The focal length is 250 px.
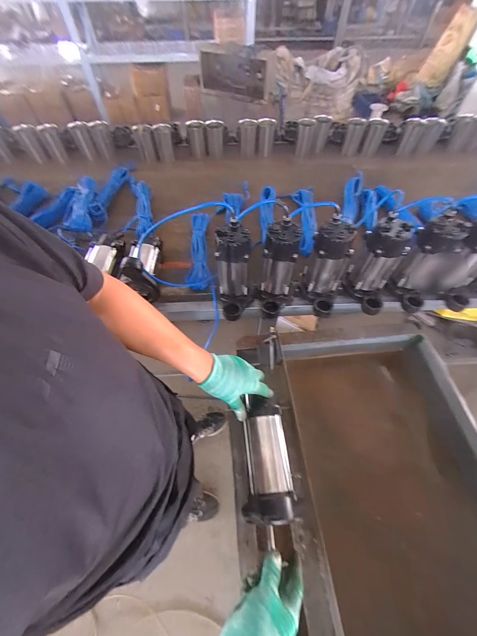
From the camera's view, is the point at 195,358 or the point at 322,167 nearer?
the point at 195,358

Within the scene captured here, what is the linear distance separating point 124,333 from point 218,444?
1.11 meters

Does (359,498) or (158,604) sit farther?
(158,604)

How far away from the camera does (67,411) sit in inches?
8.83

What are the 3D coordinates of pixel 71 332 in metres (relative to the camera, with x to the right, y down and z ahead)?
(-0.164, 0.014, 0.246)

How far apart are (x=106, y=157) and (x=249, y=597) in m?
1.60

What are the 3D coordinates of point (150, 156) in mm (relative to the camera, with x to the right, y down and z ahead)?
(-421, -777, 1201)

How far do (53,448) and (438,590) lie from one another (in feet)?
2.72

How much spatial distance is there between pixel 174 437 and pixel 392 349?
70.3 centimetres

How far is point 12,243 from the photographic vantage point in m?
0.24

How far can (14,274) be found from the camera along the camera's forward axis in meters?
0.22

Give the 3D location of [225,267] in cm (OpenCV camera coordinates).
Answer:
(-3.4, -13.3, 66.4)

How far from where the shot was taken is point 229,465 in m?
1.24

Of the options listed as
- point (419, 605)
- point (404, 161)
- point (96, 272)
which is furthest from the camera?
point (404, 161)

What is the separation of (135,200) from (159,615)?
64.70 inches

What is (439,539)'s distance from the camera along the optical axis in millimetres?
603

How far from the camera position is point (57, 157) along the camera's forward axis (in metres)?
1.16

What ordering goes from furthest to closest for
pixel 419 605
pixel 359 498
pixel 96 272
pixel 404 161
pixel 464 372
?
pixel 464 372
pixel 404 161
pixel 359 498
pixel 419 605
pixel 96 272

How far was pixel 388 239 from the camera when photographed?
61.6cm

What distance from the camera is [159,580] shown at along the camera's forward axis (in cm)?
99.1

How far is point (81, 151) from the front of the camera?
1221 millimetres

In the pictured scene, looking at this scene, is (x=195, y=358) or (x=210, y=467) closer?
(x=195, y=358)

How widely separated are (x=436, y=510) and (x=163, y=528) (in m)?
0.69
